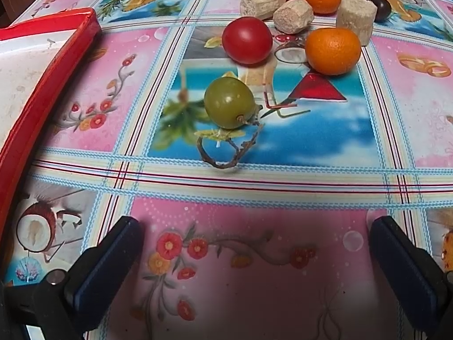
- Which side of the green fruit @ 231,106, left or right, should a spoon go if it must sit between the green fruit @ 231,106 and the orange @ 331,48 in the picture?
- Right.
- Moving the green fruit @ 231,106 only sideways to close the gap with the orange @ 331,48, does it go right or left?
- Right.
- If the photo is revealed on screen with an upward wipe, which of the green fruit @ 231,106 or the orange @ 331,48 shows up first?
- The green fruit.
